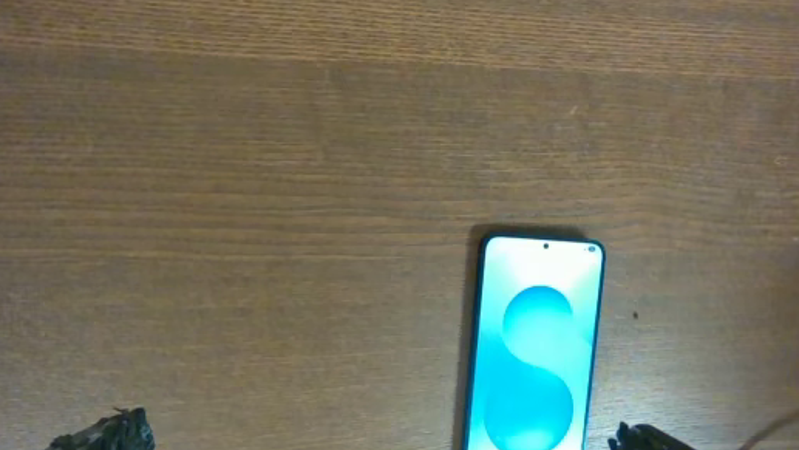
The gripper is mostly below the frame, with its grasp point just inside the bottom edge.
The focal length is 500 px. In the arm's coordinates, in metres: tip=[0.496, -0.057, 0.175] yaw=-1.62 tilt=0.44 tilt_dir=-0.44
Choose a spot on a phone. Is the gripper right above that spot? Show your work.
Phone: pixel (540, 274)
Going straight down, the gripper lands at: (329, 314)
Gap right in the picture ~ 0.119 m
Gap up in the picture ~ 0.023 m
Picture right, in the arm's axes = (cos(yaw), sin(yaw)) = (cos(-1.62), sin(-1.62)) = (-0.049, -0.999)
Picture up, in the arm's axes = (-sin(yaw), cos(yaw)) = (0.999, -0.049)
Move = gap right * picture right + gap up * picture up = 0.119 * (-0.049, -0.999) + 0.023 * (0.999, -0.049) = (0.017, -0.120) m
New position = tip + move = (0.496, -0.057) + (0.017, -0.120) = (0.513, -0.177) m
Distance to move = sqrt(0.017**2 + (-0.120)**2) = 0.121 m
Lined up (within 0.02 m)? 0.121 >= 0.02, so no
